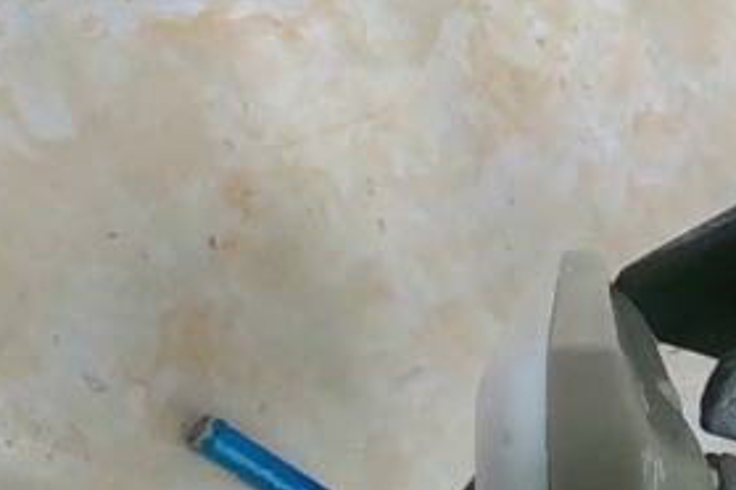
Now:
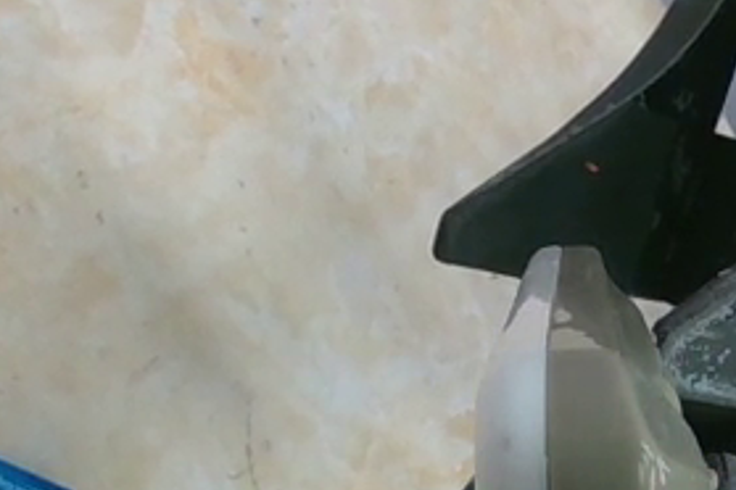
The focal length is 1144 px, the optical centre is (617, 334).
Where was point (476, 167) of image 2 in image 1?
[730, 203]
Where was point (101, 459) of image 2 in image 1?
[359, 462]
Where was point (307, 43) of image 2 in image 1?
[585, 66]
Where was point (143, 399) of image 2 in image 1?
[402, 406]
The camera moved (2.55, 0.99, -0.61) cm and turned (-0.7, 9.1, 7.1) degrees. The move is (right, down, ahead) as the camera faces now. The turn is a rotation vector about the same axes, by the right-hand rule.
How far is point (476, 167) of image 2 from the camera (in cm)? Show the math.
Match in image 1: (730, 203)
Lens distortion: small
With the camera's turn undone = (730, 203) rotated by (0.7, -9.1, -7.1) degrees = (530, 187)
Parallax in x = 530 − 476 = 54 px
Pixels from centre = 530 − 617 = -87 px
Depth = (focal length × move right − pixels from centre × move ahead) / parallax = (1144 × 2.55 − (-87) × (-0.61)) / 54 = (2917.2 − 53.07) / 54 = 2864.13 / 54 = 53.0 cm
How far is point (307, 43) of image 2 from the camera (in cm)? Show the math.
Match in image 1: (585, 66)
Lens distortion: small
With the camera's turn undone = (585, 66) rotated by (0.7, -9.1, -7.1) degrees = (366, 63)
Parallax in x = 366 − 307 = 59 px
Pixels from centre = 366 − 617 = -251 px
Depth = (focal length × move right − pixels from centre × move ahead) / parallax = (1144 × 2.55 − (-251) × (-0.61)) / 59 = (2917.2 − 153.11) / 59 = 2764.09 / 59 = 46.8 cm
